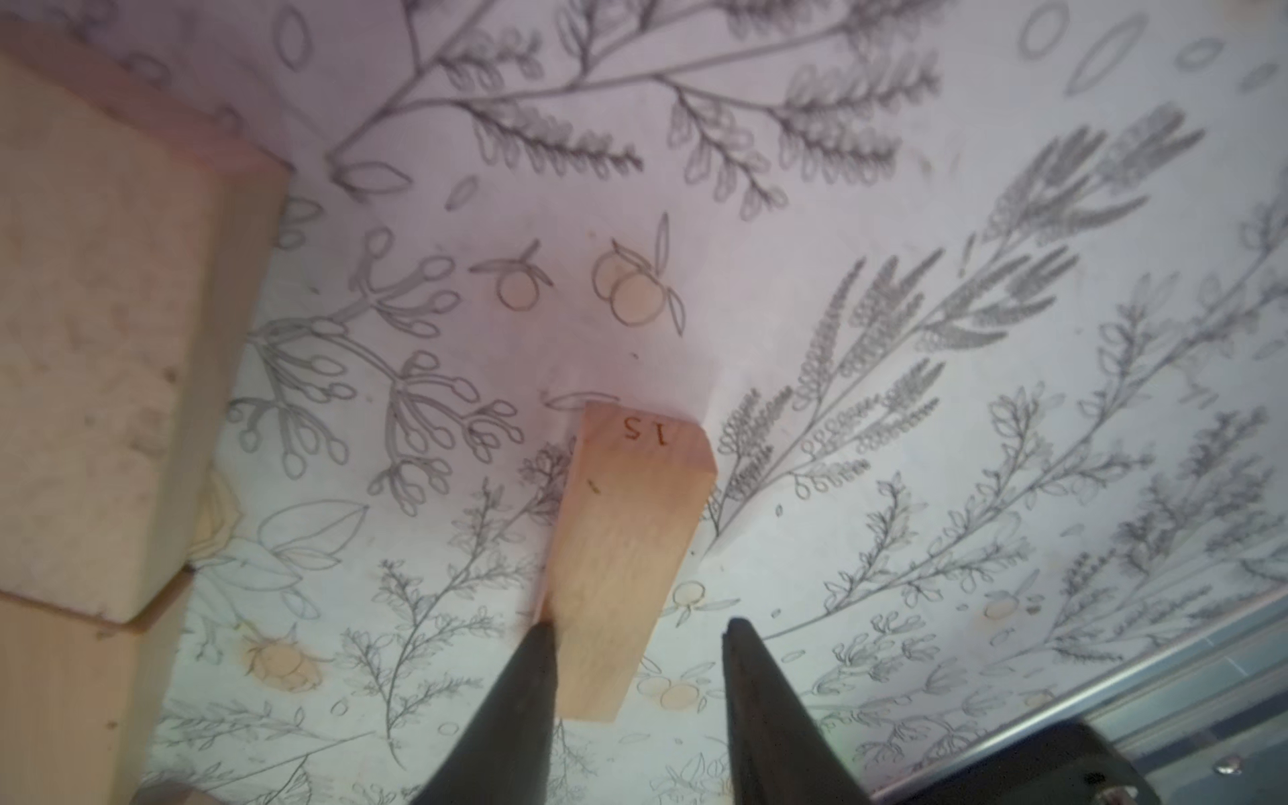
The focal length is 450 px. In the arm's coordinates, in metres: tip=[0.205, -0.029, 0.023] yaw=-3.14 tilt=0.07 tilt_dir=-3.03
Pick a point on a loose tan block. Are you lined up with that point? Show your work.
Loose tan block: pixel (631, 557)
Spot straight below the gripper: (638, 640)
Offset right in the picture ≈ -0.002 m
Offset up in the picture ≈ 0.023 m
Picture right, in the arm's axes = (cos(yaw), sin(yaw)) = (cos(-3.14), sin(-3.14)) = (-1.000, -0.002)
Picture up, in the arm's axes = (-sin(yaw), cos(yaw)) = (0.002, -1.000)
Move = offset right × picture right + offset up × picture up = -0.002 × (-1.000, -0.002) + 0.023 × (0.002, -1.000) = (0.002, -0.023) m
New position = tip + move = (0.205, -0.029) + (0.002, -0.023) = (0.207, -0.052) m
Distance to move = √(0.002² + (-0.023)²) = 0.023 m
Lined up (within 0.02 m)? 0.023 ≥ 0.02, so no
